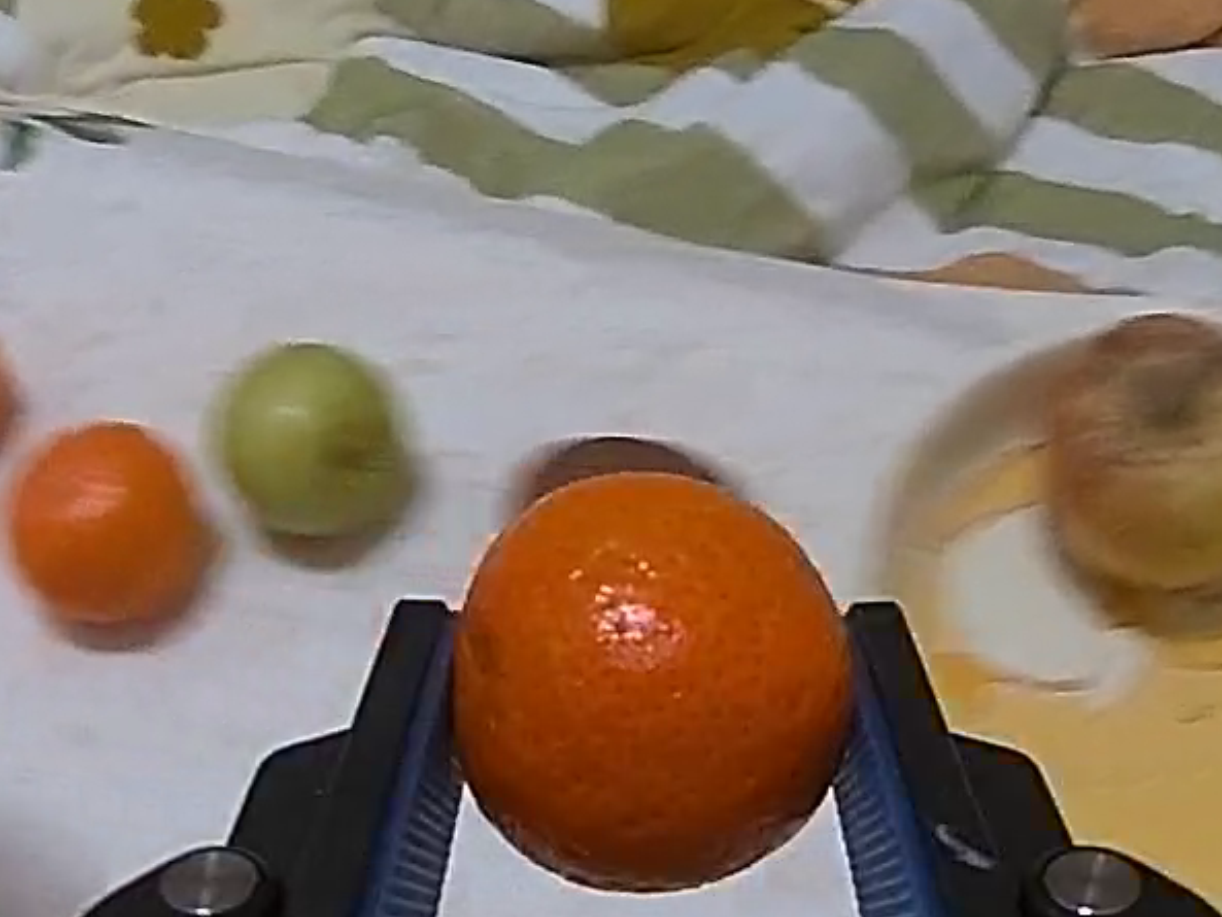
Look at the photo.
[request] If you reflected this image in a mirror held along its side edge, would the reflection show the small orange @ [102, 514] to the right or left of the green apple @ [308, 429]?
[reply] right
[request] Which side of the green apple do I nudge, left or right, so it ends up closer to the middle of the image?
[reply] left
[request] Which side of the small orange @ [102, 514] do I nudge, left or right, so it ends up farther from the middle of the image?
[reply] right
